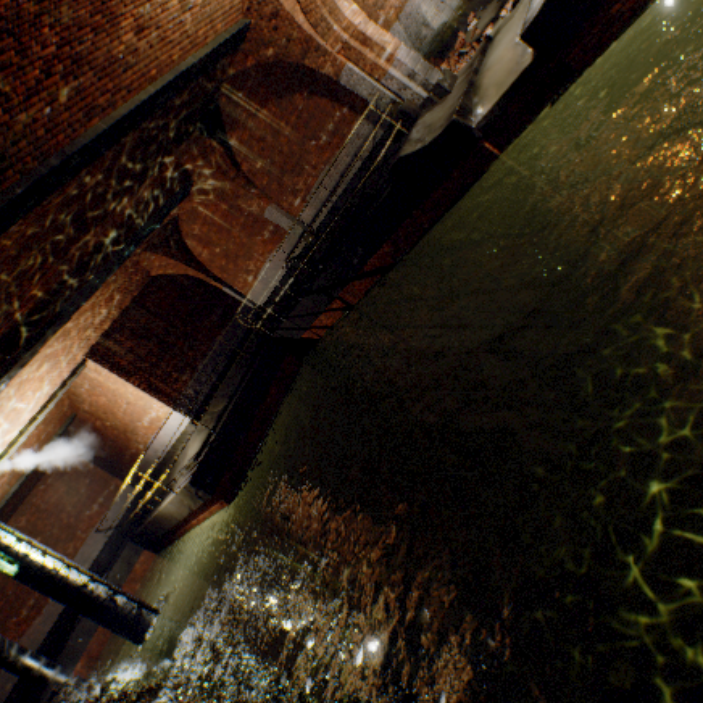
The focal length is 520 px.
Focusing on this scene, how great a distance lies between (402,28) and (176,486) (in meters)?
15.3

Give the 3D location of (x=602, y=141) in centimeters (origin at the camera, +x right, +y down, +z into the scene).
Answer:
(430, -366, 881)

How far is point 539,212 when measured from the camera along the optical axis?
32.8ft

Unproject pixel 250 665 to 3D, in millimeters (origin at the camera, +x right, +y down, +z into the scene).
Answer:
(-2645, 7940, 14109)

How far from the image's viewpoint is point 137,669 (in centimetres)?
1947

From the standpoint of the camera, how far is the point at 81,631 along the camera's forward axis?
1901cm

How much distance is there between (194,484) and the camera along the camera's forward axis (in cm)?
1310

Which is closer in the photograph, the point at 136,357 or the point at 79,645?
the point at 136,357

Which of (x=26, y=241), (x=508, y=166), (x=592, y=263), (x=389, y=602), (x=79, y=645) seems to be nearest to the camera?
(x=26, y=241)

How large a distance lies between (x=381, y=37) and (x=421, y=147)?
3.28 meters

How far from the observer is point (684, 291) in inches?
355

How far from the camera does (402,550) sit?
13.0 m

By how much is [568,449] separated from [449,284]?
430 cm

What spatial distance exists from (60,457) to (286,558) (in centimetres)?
1343

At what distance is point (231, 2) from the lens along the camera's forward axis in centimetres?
896

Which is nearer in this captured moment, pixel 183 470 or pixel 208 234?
pixel 183 470

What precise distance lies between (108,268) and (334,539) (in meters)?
9.05

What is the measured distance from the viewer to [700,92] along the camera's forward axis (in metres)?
7.67

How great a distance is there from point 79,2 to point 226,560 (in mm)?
16581

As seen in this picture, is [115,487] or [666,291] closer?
[666,291]

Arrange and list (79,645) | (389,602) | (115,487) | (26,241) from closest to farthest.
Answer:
(26,241) → (389,602) → (79,645) → (115,487)

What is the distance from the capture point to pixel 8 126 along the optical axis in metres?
5.49

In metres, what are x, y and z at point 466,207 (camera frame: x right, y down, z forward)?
(2.33, -2.99, 10.41)
